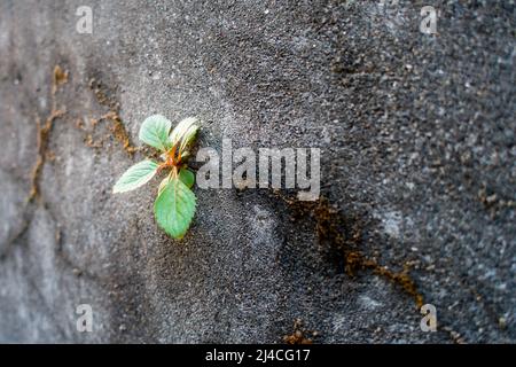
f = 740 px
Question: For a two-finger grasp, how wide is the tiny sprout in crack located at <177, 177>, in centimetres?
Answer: Something like 4.0 cm.

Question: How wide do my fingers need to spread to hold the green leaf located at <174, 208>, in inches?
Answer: I'd put it at 0.8 in.

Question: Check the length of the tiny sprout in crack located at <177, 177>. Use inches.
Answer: Around 2.6 in, longest side.

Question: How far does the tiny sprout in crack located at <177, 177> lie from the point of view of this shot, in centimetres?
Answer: The camera is 40.8 cm from the tiny sprout in crack located at <177, 177>.

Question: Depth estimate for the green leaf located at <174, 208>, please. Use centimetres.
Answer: Around 39.7 cm.

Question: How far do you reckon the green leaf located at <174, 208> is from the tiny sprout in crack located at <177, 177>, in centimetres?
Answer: approx 2.0 cm

